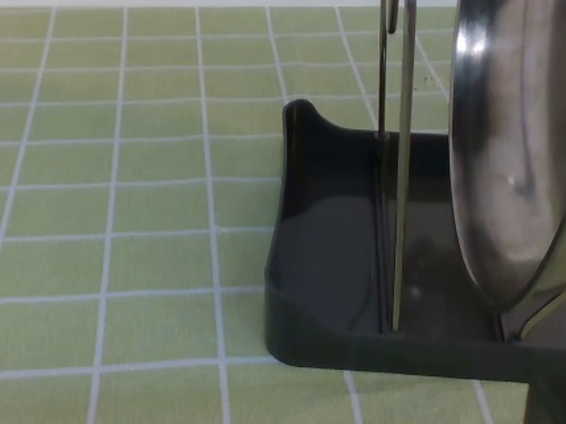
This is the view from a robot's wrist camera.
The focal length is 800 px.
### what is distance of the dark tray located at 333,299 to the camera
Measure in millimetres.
Around 352 mm

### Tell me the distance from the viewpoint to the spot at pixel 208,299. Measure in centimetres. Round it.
Around 34 cm

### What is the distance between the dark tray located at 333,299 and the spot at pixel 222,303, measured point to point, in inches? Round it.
Around 2 in

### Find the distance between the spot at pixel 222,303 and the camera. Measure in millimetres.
Around 342 mm

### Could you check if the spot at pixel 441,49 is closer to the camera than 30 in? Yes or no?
Yes

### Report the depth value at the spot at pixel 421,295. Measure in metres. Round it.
Around 0.35 m

